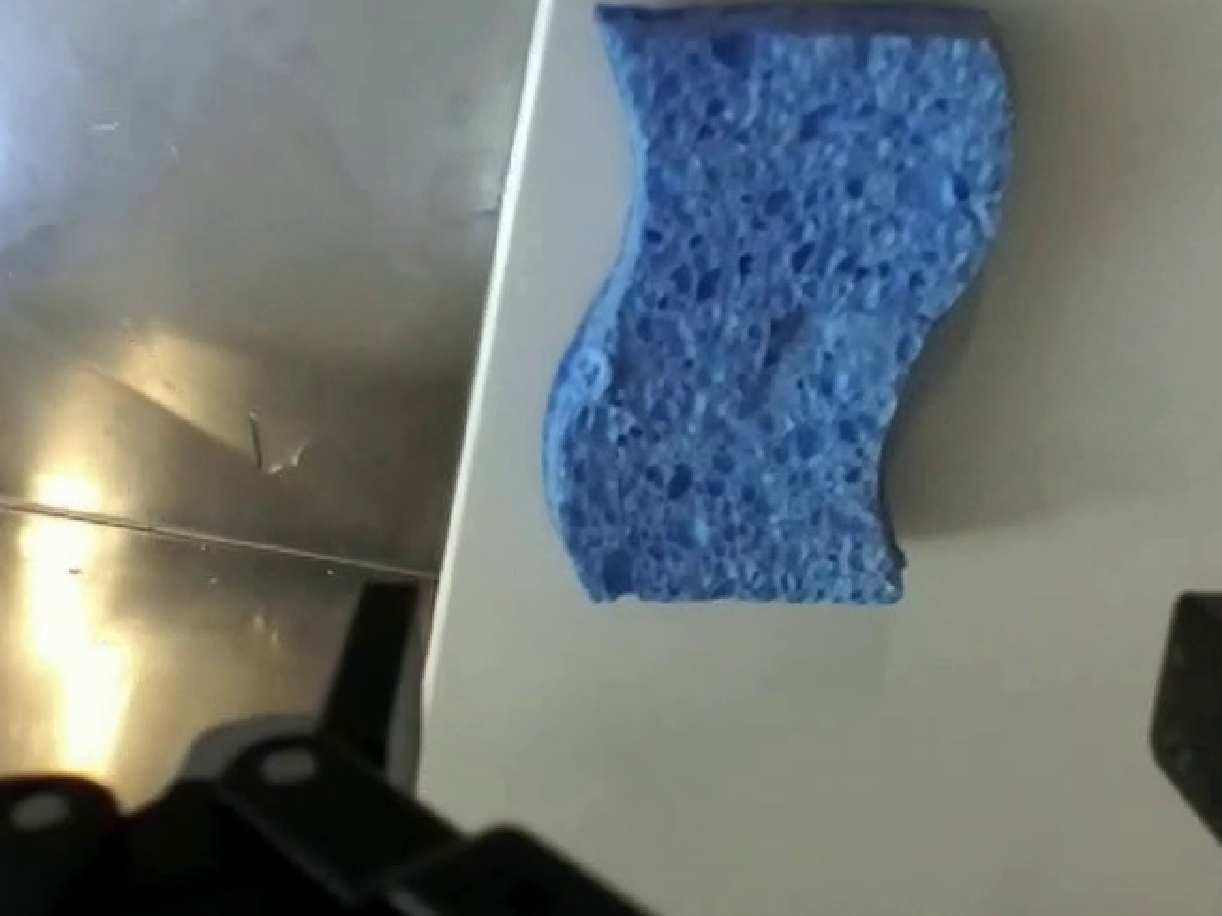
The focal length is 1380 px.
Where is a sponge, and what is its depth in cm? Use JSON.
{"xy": [785, 305], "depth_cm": 23.8}
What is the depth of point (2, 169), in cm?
42.4
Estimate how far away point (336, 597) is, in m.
0.479
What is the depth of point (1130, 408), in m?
0.263
